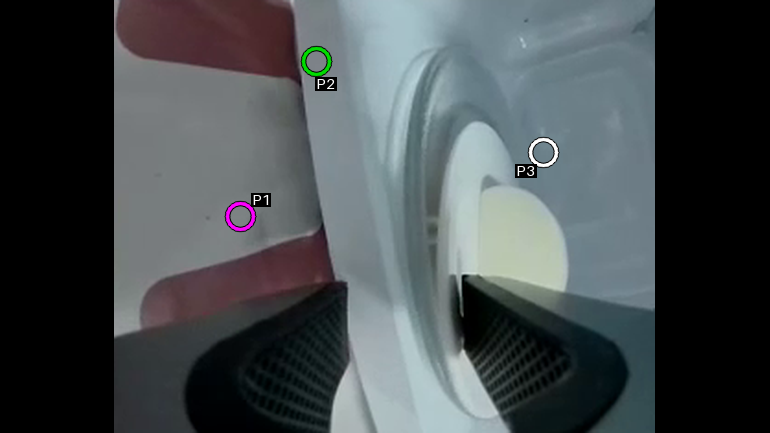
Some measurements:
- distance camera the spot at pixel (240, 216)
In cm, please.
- 10.4 cm
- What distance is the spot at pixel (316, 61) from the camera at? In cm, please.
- 9.4 cm
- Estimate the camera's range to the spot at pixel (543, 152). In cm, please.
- 27.6 cm
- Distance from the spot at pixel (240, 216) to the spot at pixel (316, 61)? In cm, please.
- 6.8 cm
